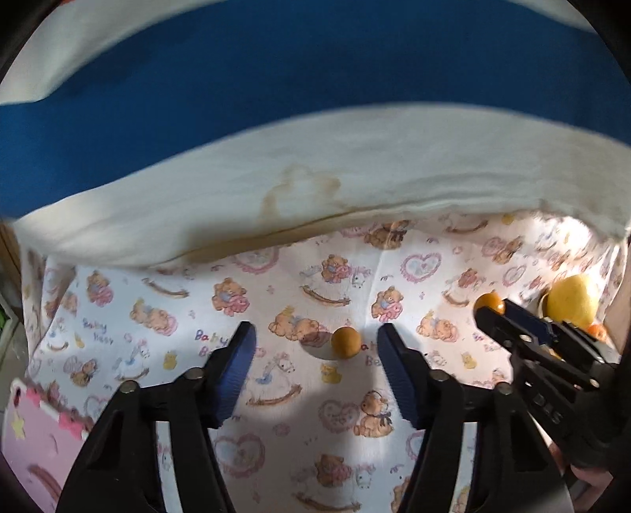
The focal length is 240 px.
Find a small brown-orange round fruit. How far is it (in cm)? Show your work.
Location: (345, 341)
Opposite edges: (331, 342), (361, 342)
Size in pixels = 361 - 331 = 30 px
Physical size: about 2.3 cm
Depth = focal length * physical size / size in pixels = 240 * 2.3 / 30 = 18.4 cm
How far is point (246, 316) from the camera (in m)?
0.19
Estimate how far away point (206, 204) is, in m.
0.08
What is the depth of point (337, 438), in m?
0.13
